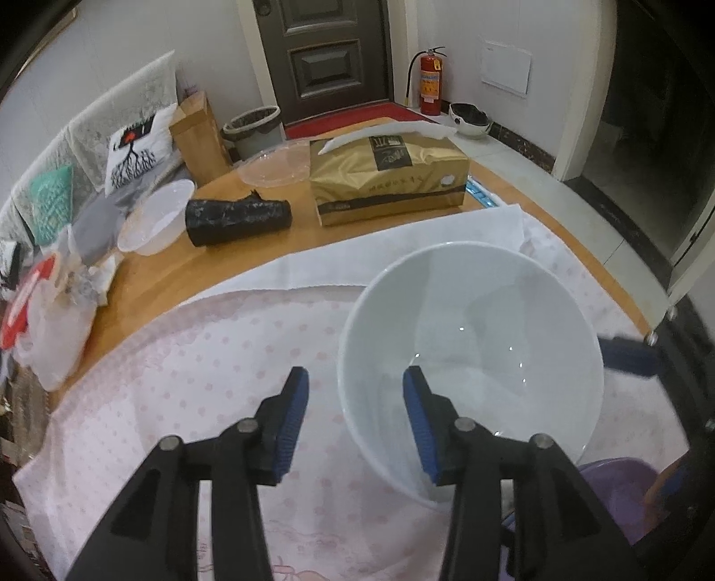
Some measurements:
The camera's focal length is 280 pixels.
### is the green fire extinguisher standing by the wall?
it's by the wall, but it's red

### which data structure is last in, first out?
a stack

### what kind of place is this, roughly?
indoor room, looks like a home

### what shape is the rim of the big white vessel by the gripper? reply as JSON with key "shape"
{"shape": "round"}

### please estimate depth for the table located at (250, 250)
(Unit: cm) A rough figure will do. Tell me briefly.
About 27 cm.

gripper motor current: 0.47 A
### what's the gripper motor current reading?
0.47 A

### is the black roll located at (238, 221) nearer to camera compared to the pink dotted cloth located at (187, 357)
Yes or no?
No

